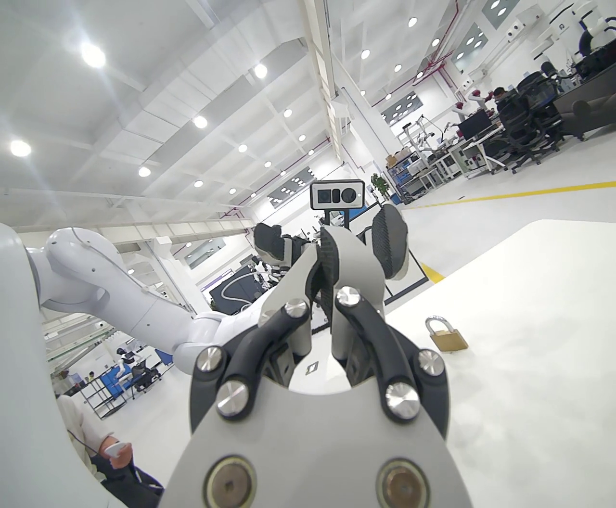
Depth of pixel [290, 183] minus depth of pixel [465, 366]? Approx. 259.9 in
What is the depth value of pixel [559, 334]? Approx. 9.7 in
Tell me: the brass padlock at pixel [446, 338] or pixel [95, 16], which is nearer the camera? The brass padlock at pixel [446, 338]
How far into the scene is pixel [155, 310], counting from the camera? Approx. 17.5 in
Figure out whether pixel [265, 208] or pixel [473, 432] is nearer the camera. Pixel [473, 432]
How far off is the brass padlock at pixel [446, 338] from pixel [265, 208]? Approx. 278.0 in
